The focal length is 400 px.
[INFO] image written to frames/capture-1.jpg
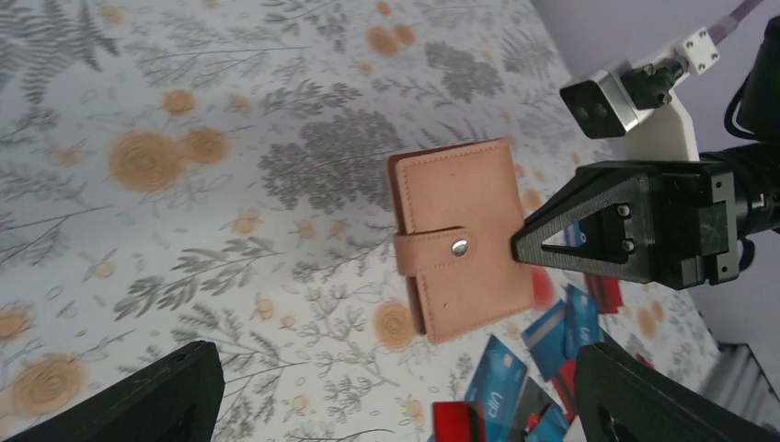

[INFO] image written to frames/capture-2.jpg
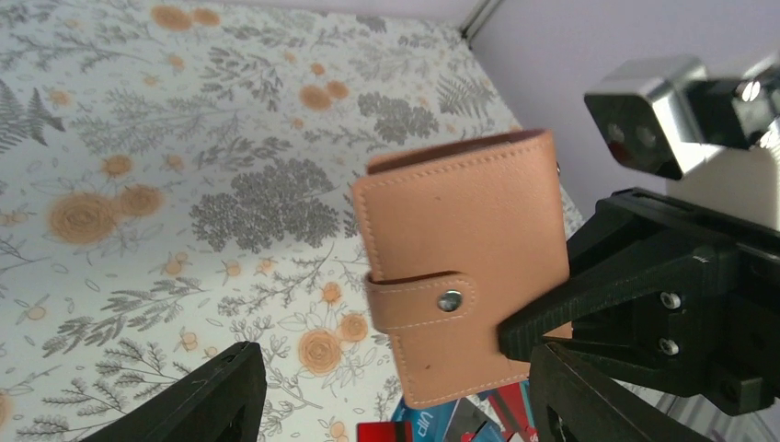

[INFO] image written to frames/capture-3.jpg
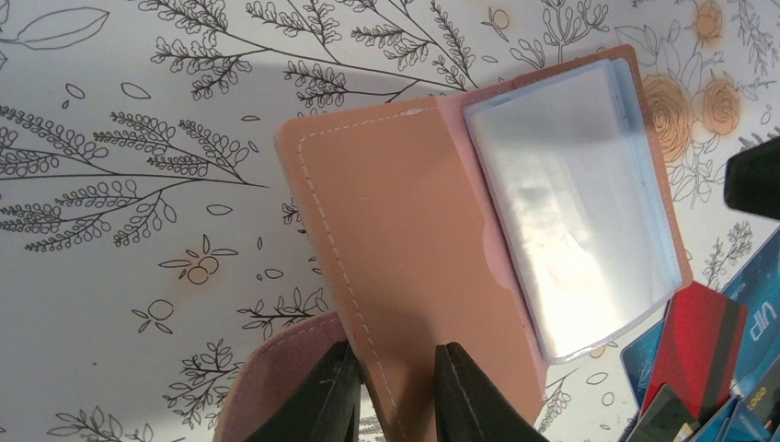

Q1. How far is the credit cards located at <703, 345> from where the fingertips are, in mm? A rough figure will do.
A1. approx. 168 mm

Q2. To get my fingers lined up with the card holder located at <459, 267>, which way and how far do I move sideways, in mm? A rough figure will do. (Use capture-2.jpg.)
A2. 24 mm right

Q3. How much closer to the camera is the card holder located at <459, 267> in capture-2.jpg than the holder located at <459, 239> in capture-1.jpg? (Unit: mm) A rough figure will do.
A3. 69 mm

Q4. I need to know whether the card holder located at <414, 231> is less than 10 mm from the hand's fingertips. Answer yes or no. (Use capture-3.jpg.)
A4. no

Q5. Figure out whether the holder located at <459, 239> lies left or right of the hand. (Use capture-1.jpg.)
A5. right

